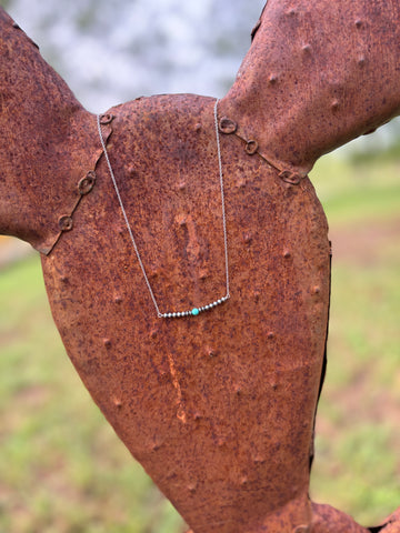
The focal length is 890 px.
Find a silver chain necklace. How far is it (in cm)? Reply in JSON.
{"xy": [135, 244], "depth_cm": 61.5}
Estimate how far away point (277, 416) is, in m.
0.65
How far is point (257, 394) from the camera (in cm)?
63.9
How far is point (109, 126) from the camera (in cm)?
61.6
